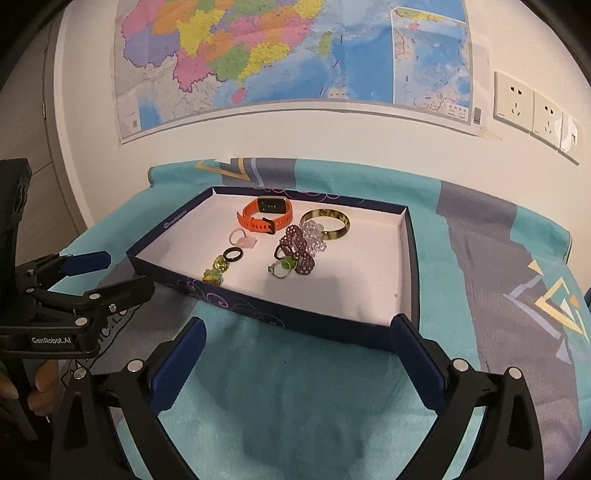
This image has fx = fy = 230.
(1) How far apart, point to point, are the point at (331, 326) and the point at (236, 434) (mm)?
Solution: 98 millimetres.
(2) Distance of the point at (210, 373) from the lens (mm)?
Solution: 142 millimetres.
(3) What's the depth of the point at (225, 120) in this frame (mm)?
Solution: 387 millimetres.
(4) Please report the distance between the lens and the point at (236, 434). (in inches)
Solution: 4.2 inches.
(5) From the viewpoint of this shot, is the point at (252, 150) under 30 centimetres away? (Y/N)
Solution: N.
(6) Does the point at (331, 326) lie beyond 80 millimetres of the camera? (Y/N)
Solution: Y.
